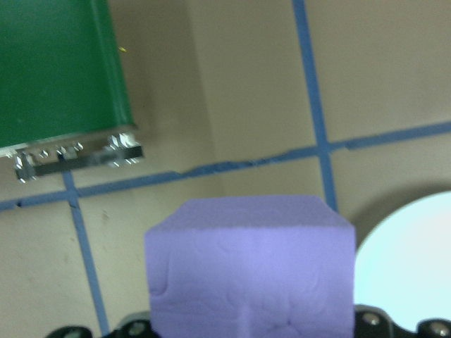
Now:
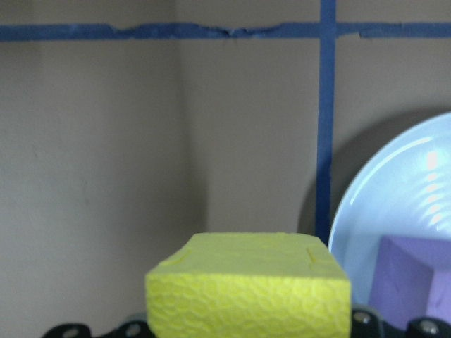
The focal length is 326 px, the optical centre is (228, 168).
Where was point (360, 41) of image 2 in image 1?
[349, 152]
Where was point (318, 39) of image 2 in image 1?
[317, 157]
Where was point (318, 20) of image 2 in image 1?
[315, 144]
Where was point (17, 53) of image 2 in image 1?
[118, 198]
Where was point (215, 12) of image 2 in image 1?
[241, 151]
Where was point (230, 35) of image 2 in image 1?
[253, 164]
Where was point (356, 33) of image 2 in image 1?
[345, 148]
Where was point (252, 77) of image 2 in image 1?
[274, 190]
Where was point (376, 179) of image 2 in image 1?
[377, 250]
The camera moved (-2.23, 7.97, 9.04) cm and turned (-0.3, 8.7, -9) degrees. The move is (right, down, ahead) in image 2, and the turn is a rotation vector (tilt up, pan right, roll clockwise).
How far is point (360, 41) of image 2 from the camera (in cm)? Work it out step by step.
Same point in image 1: (349, 152)
Lens distortion: small
Corrected for the turn = (349, 152) rotated by (0.3, -8.7, 9) degrees = (297, 166)
Parallax in y = 166 - 41 = 125 px
Pixels from centre = 166 - 168 = -2 px
Depth = (focal length · move down - pixels from centre · move ahead) / parallax = (326 · 7.97 - (-2) · 9.04) / 125 = (2598.22 - (-18.08)) / 125 = 2616.3 / 125 = 20.9 cm
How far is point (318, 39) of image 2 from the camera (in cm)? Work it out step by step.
Same point in image 1: (317, 157)
Lens distortion: small
Corrected for the turn = (317, 157) rotated by (0.3, -8.7, 9) degrees = (266, 165)
Parallax in y = 165 - 39 = 126 px
Pixels from centre = 165 - 168 = -3 px
Depth = (focal length · move down - pixels from centre · move ahead) / parallax = (326 · 7.97 - (-3) · 9.04) / 126 = (2598.22 - (-27.12)) / 126 = 2625.34 / 126 = 20.8 cm
